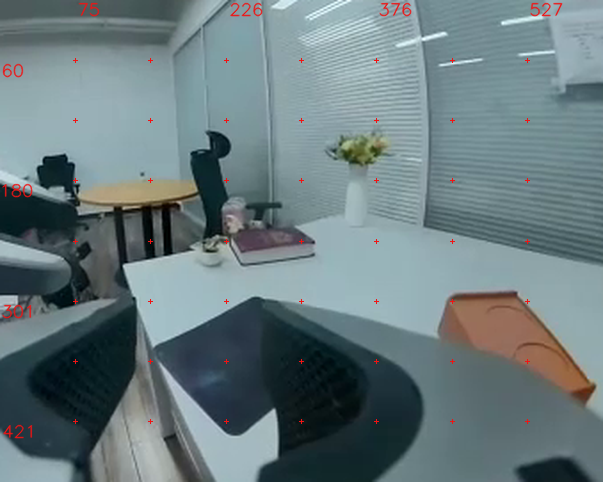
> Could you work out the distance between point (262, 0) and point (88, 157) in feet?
9.4 feet
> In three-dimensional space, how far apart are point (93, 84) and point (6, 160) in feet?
5.2 feet
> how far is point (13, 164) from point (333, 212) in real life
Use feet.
12.2 feet
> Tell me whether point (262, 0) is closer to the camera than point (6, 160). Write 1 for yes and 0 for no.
1
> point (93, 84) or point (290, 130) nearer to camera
Point (290, 130)
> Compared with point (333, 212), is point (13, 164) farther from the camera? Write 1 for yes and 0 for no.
1
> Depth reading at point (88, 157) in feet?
8.4 feet
